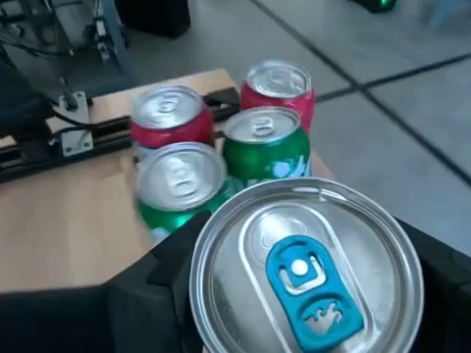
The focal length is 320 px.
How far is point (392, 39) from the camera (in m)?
2.54
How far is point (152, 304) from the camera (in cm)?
6.4
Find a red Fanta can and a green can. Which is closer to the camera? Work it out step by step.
Red Fanta can: pixel (277, 86), depth ≈ 25.8 cm
Green can: pixel (184, 185), depth ≈ 18.2 cm
Comparison: 18.2 < 25.8
Answer: green can
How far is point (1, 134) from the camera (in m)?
0.47
